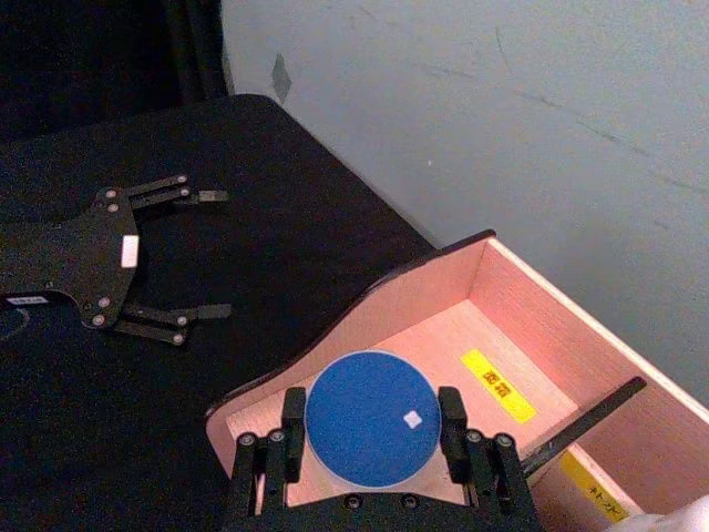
**Say the depth of point (618, 422). Roughly is fine. Answer in a sentence.**
The camera is 22 cm from point (618, 422).

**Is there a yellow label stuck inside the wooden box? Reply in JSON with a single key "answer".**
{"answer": "yes"}

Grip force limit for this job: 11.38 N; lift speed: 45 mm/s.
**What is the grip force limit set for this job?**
The grip force limit is 11.38 N.

**In this image, is the upright blue-lidded jar near (370, 420) over 6 cm away from the camera? True or false?**
True.

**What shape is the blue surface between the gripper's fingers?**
The blue surface is round.

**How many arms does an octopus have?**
Eight arms

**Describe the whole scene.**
A black gripper holds a round blue-topped object over a light wooden box with compartments and yellow labels. Another black robot gripper lies open on the left over a black-covered surface. A pale grey wall runs along the right side, and dark fabric hangs at the top left.

